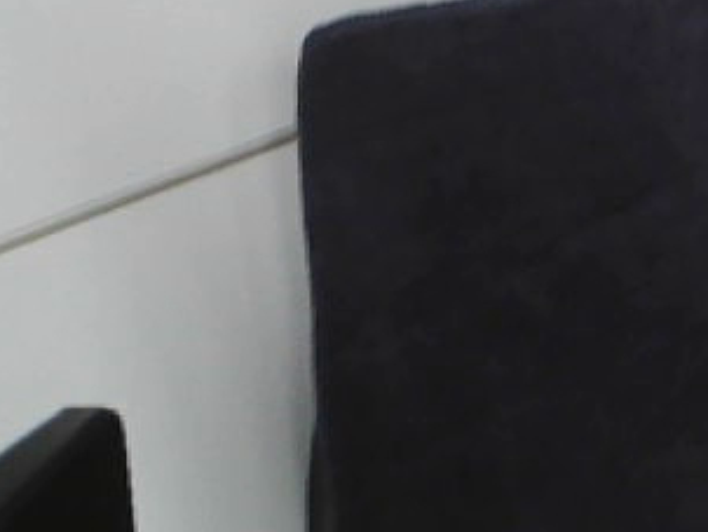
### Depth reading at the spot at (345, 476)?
Somewhere near 11.0 in.

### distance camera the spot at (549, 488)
It's 10.7 in away.

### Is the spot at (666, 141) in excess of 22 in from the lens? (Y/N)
N

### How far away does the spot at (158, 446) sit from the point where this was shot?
Roughly 11.3 in.

